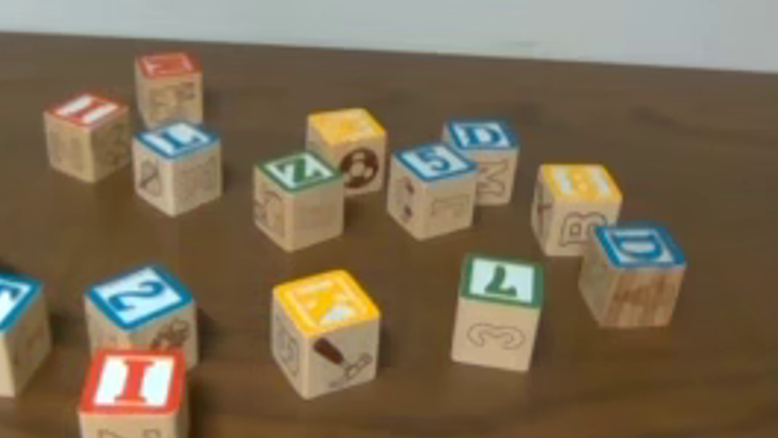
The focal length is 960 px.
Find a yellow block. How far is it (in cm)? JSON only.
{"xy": [327, 301], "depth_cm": 33.7}
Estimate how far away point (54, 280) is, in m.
0.391
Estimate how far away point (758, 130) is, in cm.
53.5
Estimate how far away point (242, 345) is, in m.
0.362
